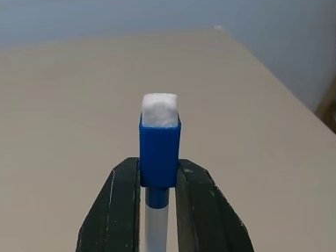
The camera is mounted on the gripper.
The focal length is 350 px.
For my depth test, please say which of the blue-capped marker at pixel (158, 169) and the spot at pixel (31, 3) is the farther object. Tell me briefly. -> The spot at pixel (31, 3), I'd say.
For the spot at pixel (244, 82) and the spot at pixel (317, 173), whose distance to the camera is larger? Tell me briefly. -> Looks like the spot at pixel (244, 82).
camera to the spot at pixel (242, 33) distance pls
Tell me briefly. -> Approximately 148.5 cm.
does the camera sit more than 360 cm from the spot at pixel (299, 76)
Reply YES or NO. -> NO
